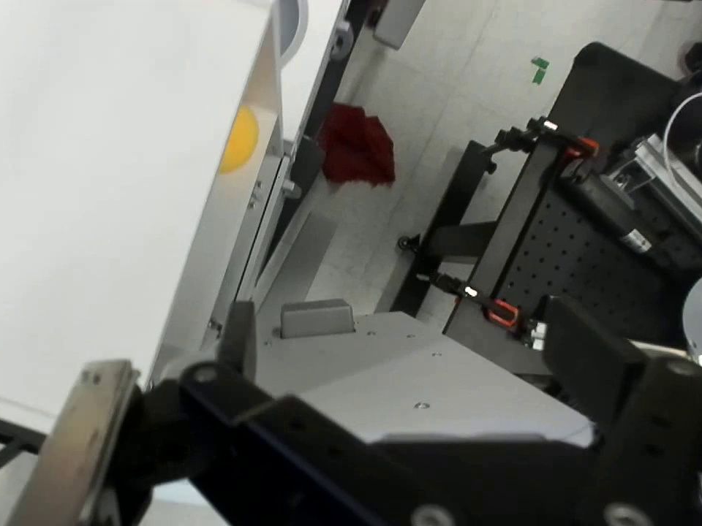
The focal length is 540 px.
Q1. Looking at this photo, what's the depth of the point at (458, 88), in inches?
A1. around 63.5 inches

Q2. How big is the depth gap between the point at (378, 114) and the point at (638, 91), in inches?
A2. around 29.2 inches

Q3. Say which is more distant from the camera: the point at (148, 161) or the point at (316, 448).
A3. the point at (148, 161)

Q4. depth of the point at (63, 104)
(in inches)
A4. around 10.5 inches

